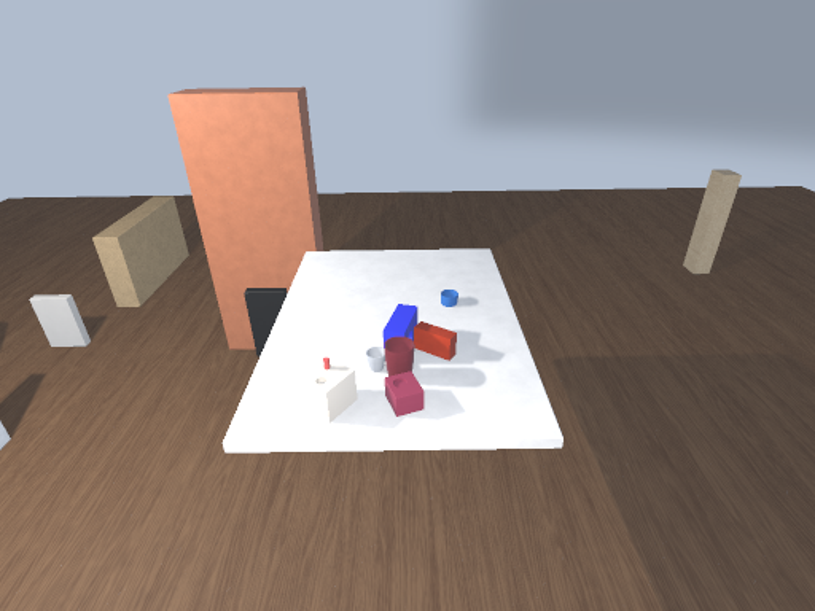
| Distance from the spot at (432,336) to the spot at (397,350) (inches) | 3.8 |
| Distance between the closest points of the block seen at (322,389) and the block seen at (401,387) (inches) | 2.4 |
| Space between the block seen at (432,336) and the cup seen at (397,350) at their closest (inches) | 3.0 |
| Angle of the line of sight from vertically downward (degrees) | 60 |
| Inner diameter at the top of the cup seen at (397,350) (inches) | 2.4 |
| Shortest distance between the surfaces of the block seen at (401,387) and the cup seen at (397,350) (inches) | 0.7 |
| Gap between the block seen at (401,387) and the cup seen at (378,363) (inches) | 2.9 |
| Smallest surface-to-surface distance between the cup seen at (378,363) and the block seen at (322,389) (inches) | 3.3 |
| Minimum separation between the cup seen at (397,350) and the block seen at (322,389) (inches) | 3.4 |
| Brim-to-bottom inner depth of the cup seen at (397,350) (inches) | 3.3 |
